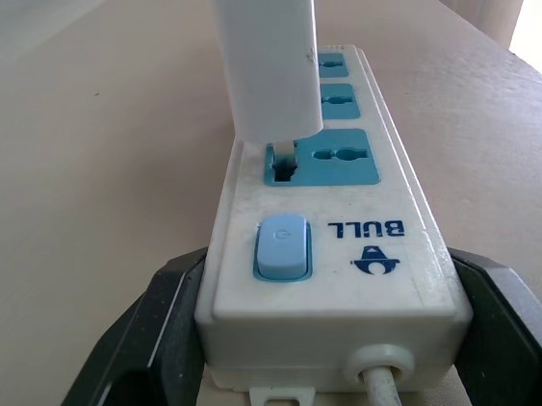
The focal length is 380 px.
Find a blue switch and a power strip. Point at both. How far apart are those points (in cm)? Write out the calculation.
Blue switch: pixel (282, 248), depth ≈ 8.5 cm
Power strip: pixel (361, 260), depth ≈ 8.6 cm
Difference in the image plane ≈ 1.8 cm
Depth difference = 8.6 − 8.5 = 0.1 cm
Straight-line distance = √(difference in the image plane² + depth difference²) = √(1.8² + 0.1²) = 1.8 cm
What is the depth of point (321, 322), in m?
0.077
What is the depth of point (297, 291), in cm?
8.0
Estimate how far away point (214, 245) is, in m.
0.093
